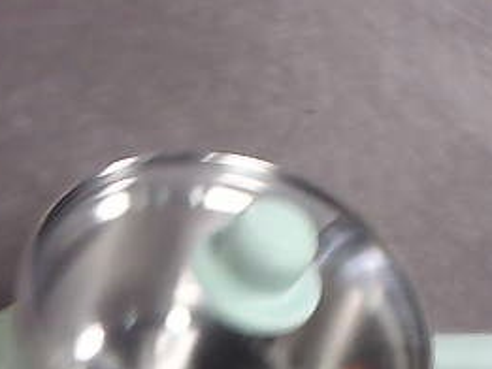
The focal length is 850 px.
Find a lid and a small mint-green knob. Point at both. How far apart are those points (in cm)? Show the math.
Lid: at (217, 320), depth: about 29.8 cm
Small mint-green knob: at (255, 272), depth: about 29.6 cm
Difference across the image: about 2.2 cm
Depth difference = 29.8 - 29.6 = 0.2 cm
Total distance = sqrt(difference across the image^2 + depth difference^2) = sqrt(2.2^2 + 0.2^2) = 2.2 cm
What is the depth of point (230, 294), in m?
0.30
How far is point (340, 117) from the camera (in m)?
0.68
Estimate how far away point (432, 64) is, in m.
0.79
